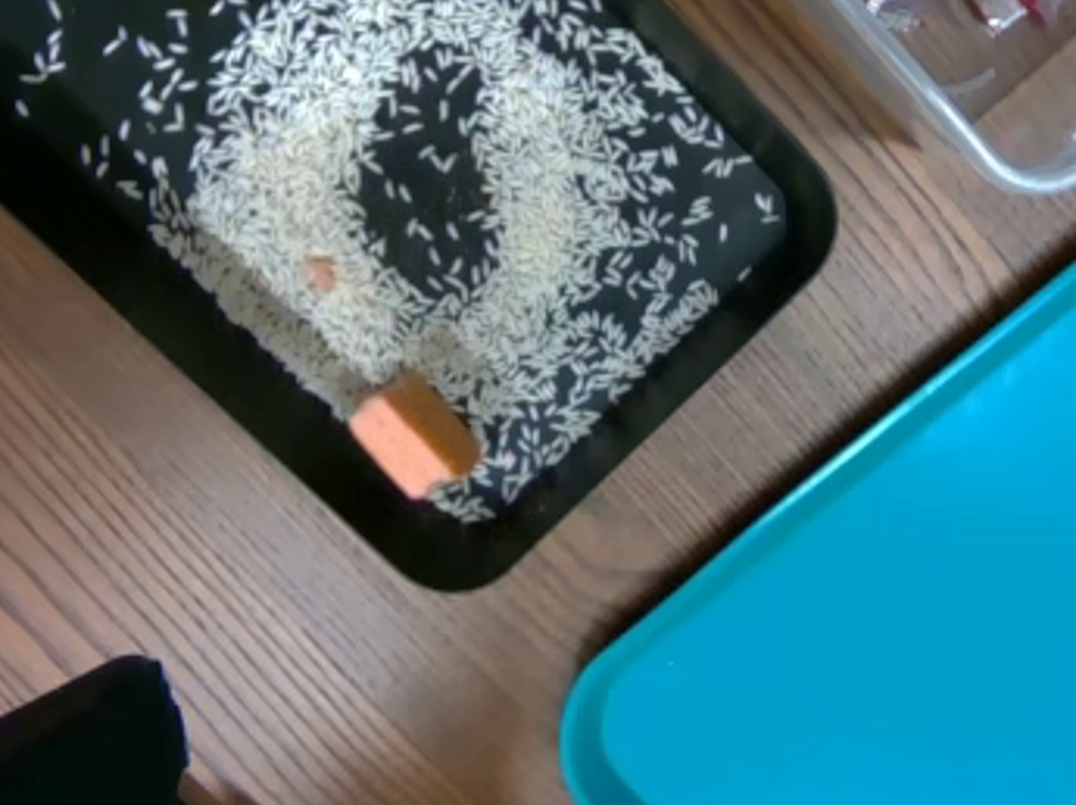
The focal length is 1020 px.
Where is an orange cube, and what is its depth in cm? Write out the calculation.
Location: (413, 432)
Endpoints: (377, 394), (452, 478)
Span in pixels = √((452 − 377)² + (478 − 394)²) = 113 px
True span ≈ 3.5 cm
Distance from the camera = focal length × true span / span in pixels = 1020 × 3.5 / 113 = 31.6 cm
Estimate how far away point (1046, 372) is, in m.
0.358
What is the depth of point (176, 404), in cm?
35.9
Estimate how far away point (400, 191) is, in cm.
34.5
